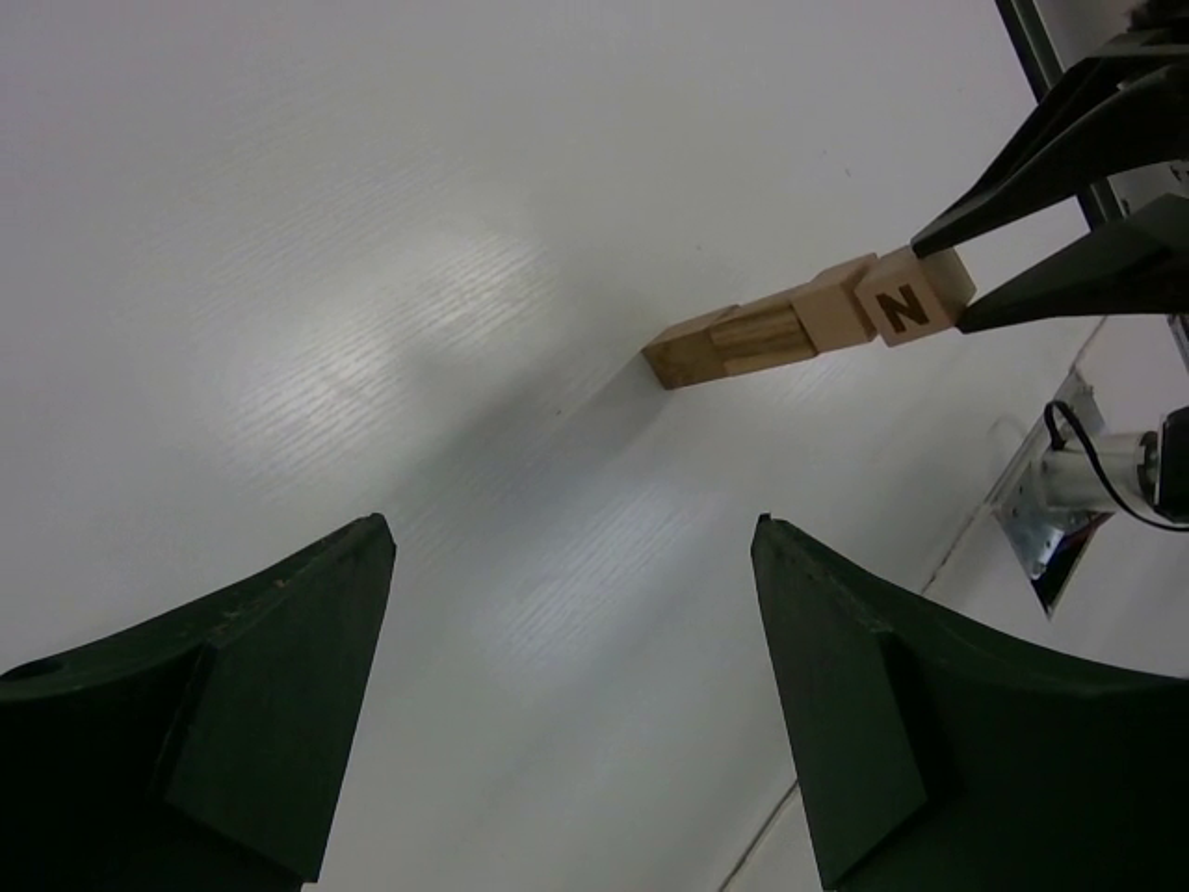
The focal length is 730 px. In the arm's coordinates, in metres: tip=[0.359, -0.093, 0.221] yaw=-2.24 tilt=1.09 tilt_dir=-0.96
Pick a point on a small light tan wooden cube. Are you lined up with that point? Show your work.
Small light tan wooden cube: pixel (914, 298)
Spot straight below the gripper: (360, 546)
Gap right in the image ≈ 0.170 m
Gap up in the image ≈ 0.093 m
Image right, in the arm's axes = (cos(yaw), sin(yaw)) = (cos(-2.24), sin(-2.24)) = (-0.620, -0.784)
Image up, in the arm's axes = (-sin(yaw), cos(yaw)) = (0.784, -0.620)
Move = gap right * image right + gap up * image up = 0.170 * (-0.620, -0.784) + 0.093 * (0.784, -0.620) = (-0.032, -0.191) m
Goal = tip + move = (0.359, -0.093) + (-0.032, -0.191) = (0.327, -0.284) m
Distance to move = sqrt((-0.032)^2 + (-0.191)^2) = 0.194 m
Lined up (within 0.02 m)? 0.194 >= 0.02, so no
